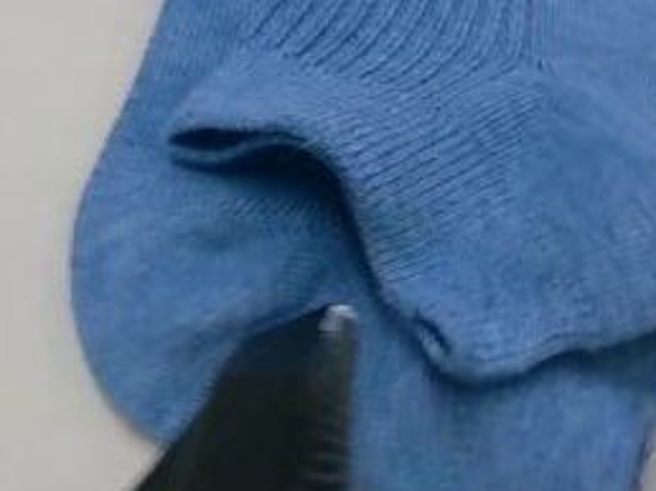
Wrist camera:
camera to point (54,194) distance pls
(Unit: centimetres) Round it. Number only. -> 13
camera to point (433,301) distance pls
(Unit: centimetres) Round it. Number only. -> 12
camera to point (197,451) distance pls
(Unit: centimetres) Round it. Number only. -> 7
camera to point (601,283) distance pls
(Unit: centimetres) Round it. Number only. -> 11
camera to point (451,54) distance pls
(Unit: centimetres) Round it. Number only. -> 14
